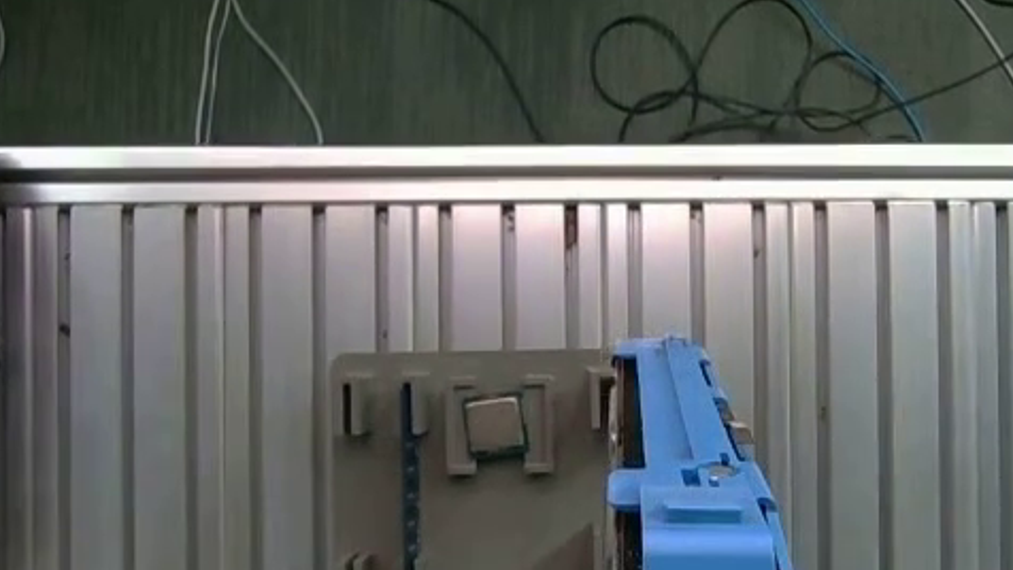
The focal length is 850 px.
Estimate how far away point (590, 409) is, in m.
0.526
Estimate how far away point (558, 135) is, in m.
1.394
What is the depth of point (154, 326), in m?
0.529
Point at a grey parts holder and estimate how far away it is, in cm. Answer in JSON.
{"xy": [471, 460], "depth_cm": 51.8}
